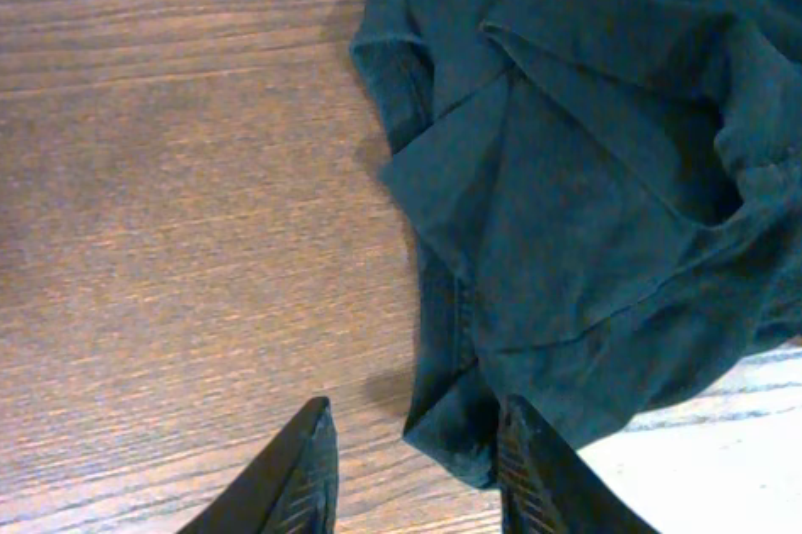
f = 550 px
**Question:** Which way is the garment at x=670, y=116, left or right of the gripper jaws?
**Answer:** right

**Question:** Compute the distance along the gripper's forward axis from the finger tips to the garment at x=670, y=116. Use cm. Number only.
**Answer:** 13.4

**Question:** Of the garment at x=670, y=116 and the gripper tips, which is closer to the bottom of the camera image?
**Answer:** the gripper tips

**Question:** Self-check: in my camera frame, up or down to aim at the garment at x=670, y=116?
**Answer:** up

